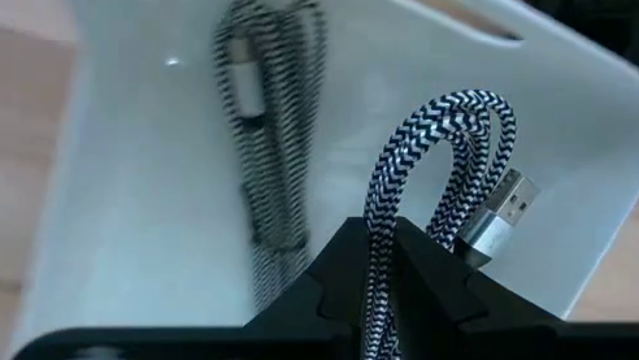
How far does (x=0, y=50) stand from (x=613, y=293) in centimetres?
32.7

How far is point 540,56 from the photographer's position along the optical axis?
0.172m

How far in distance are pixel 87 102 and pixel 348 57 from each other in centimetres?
9.6

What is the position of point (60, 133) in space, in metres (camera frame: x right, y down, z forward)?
(-0.091, -0.017, 0.153)

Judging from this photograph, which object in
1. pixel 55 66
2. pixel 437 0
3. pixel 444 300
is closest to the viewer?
pixel 444 300

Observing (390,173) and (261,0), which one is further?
(261,0)

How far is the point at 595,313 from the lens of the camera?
0.254m

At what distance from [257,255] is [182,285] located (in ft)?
0.119

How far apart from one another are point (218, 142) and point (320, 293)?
0.113 meters

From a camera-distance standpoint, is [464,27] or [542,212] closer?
[464,27]

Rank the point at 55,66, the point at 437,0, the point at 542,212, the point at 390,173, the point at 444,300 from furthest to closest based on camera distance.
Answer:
the point at 542,212
the point at 437,0
the point at 55,66
the point at 390,173
the point at 444,300

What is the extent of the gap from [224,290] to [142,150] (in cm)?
7.0

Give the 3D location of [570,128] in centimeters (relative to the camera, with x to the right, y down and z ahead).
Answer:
(11.6, -2.4, 18.7)

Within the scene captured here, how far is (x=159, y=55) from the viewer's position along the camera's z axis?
0.497 ft

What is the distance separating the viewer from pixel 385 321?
103 millimetres

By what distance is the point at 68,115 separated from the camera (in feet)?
0.495

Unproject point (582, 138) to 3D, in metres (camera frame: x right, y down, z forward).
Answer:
(0.122, -0.019, 0.189)

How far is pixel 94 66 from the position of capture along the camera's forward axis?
147mm

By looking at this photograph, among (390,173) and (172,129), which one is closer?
(390,173)

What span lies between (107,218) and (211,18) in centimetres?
8.7

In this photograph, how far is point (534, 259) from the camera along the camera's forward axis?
0.670ft

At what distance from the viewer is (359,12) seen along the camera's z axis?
159mm

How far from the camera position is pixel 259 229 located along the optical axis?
175mm
